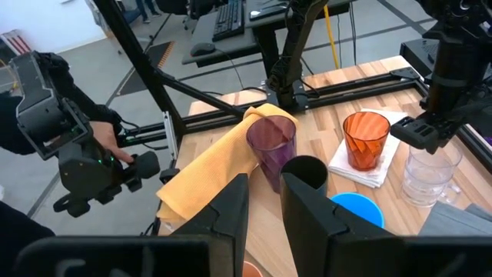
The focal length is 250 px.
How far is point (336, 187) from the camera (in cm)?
56.5
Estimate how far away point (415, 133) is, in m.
0.371
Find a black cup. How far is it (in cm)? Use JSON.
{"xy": [304, 166], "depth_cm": 43.2}
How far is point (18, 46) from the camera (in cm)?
508.1
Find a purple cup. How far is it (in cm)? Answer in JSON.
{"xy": [270, 135], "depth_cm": 52.2}
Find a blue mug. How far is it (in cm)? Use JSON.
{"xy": [359, 204], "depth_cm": 39.9}
